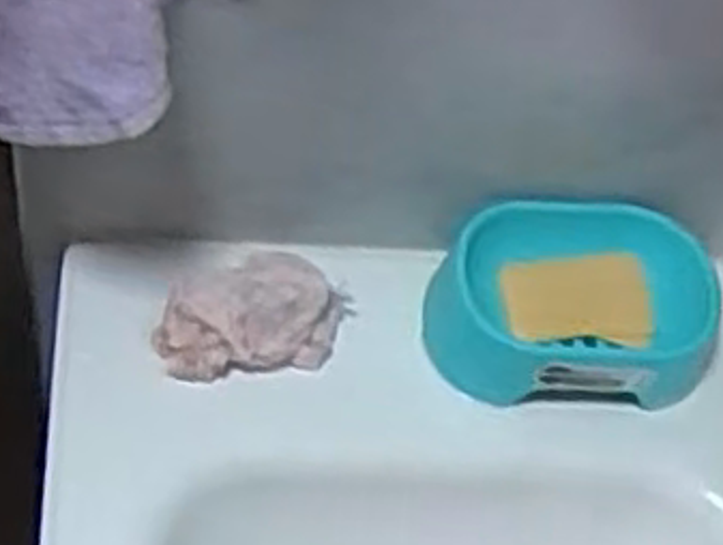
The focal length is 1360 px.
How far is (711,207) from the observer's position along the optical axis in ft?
2.723

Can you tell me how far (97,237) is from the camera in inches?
32.03

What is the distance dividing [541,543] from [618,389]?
0.107 meters

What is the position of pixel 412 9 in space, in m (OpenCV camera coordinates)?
(0.026, -0.134, 0.709)

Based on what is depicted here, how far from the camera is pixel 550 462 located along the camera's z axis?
783 mm

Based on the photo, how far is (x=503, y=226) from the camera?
81.0cm

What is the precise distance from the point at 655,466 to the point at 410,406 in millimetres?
141

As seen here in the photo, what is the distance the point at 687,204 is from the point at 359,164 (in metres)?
0.197

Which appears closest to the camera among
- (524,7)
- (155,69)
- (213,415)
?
(155,69)

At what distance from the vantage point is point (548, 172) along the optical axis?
0.802 meters

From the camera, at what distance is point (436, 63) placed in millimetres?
737

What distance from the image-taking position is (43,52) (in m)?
0.607

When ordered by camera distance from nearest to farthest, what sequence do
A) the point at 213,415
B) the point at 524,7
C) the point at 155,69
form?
the point at 155,69 → the point at 524,7 → the point at 213,415

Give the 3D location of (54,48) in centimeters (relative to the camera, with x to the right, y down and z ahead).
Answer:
(-13.7, -10.0, 60.3)

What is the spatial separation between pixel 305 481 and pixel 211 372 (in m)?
0.084

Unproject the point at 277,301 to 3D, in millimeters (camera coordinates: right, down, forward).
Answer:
(-47, 16, 768)

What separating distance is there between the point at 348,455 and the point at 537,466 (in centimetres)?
10.8

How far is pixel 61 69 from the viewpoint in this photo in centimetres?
61.3

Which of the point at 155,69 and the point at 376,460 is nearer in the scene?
the point at 155,69

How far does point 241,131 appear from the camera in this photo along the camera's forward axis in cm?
77.0

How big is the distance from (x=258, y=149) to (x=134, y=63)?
0.177 meters

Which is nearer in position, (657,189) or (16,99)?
(16,99)
